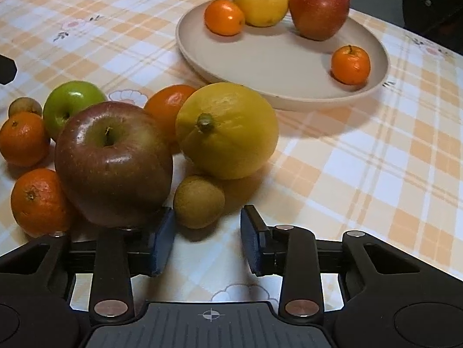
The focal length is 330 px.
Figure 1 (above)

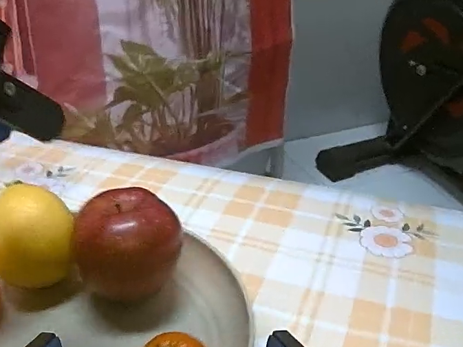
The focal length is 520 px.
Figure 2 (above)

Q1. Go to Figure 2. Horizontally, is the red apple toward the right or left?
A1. Left

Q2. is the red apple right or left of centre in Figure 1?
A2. Right

